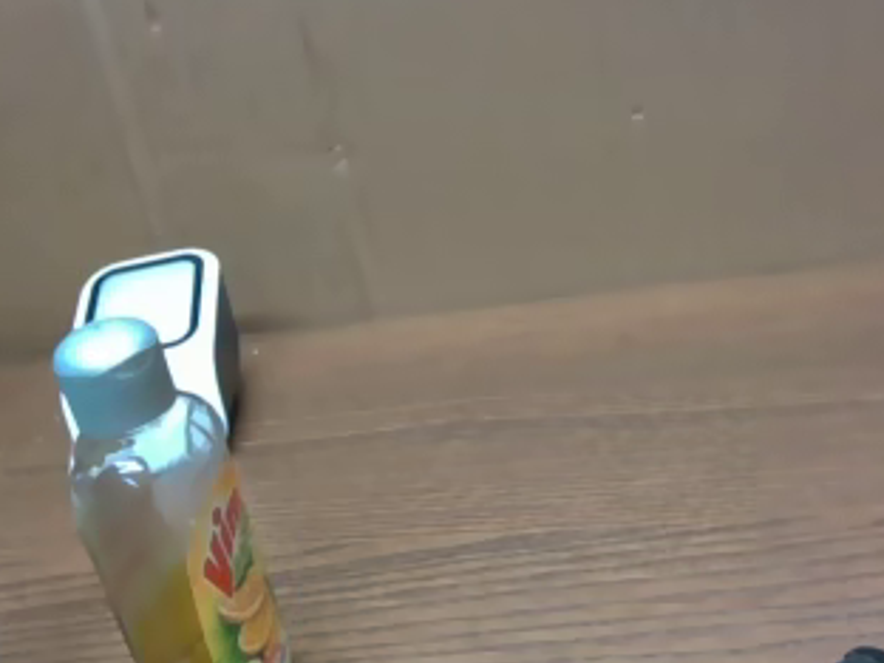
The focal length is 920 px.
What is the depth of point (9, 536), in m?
0.488
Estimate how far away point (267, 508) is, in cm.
46.5
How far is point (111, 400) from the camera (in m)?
0.260
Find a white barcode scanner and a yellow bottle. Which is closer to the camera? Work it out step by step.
White barcode scanner: pixel (162, 287), depth: about 54.6 cm
Yellow bottle: pixel (157, 500), depth: about 26.8 cm
Compare the depths: 26.8 < 54.6
Closer to the camera: yellow bottle
